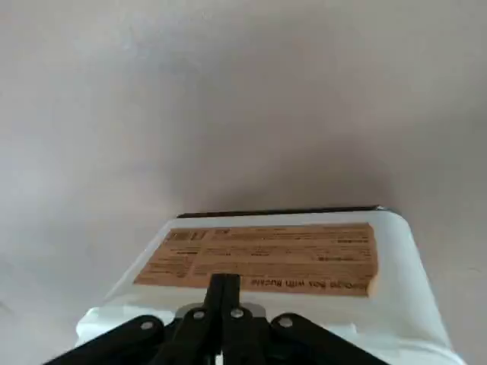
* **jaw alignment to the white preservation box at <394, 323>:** 7.3 cm right, 0.2 cm down
